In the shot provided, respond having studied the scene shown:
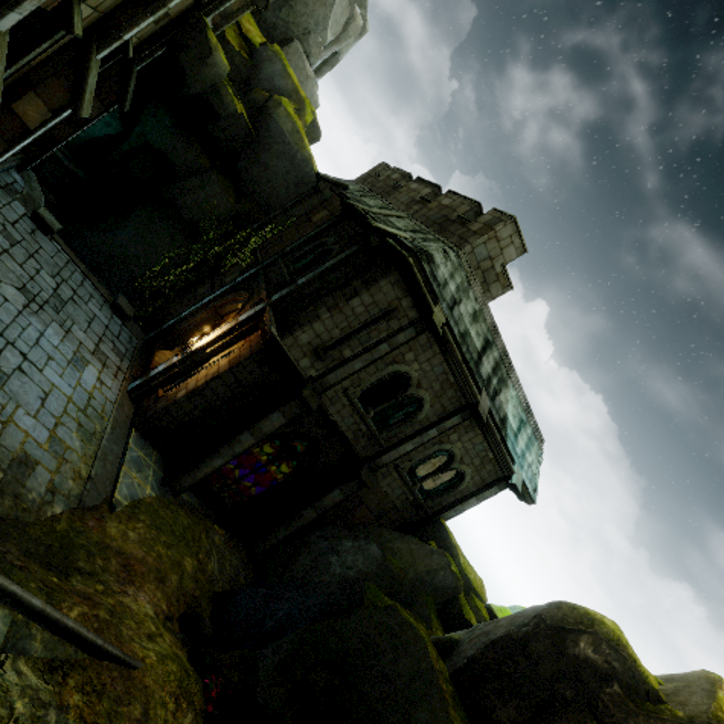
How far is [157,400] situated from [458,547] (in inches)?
456

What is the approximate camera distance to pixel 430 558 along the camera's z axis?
1572 cm

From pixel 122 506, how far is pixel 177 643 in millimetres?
4336

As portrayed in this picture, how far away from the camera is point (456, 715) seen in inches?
343

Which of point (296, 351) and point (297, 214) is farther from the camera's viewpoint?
point (297, 214)

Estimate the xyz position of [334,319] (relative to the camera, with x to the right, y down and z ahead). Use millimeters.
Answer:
(-839, -1215, 13931)

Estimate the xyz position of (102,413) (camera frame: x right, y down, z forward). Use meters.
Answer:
(-7.64, 1.53, 13.66)

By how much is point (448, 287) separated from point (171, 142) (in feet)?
50.0

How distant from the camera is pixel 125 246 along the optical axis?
848 inches

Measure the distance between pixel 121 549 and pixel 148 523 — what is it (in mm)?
1611

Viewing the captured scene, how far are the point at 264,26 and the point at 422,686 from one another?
3249 cm

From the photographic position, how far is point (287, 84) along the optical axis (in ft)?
79.2

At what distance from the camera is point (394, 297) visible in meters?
14.1

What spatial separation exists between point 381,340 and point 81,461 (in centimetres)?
873

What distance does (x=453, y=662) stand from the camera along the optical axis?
9.84 metres

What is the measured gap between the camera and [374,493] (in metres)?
17.3

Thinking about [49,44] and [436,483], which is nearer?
[49,44]

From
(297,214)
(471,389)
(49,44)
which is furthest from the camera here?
(297,214)

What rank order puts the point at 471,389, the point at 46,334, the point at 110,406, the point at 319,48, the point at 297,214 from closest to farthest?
the point at 46,334 < the point at 110,406 < the point at 471,389 < the point at 297,214 < the point at 319,48

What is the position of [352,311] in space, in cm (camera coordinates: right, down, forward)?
(-32, -143, 1396)

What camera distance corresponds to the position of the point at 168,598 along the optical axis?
10.6m

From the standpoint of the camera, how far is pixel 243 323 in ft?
50.2

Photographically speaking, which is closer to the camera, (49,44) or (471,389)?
(49,44)
